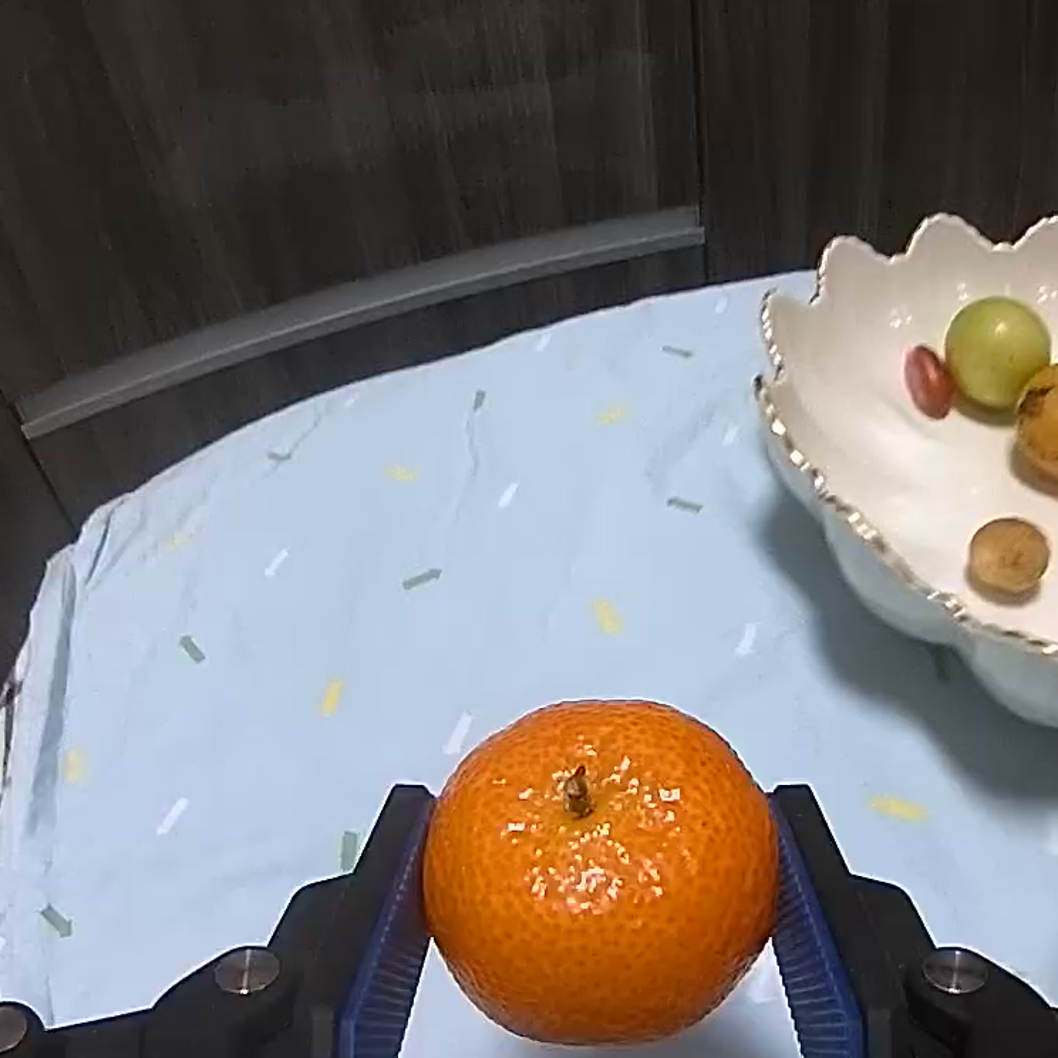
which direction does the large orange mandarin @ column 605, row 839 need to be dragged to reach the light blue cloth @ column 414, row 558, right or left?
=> left
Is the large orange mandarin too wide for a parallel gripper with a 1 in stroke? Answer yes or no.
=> yes
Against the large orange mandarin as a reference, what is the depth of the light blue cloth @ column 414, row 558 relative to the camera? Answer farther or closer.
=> farther
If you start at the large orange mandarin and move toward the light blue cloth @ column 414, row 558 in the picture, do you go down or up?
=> up
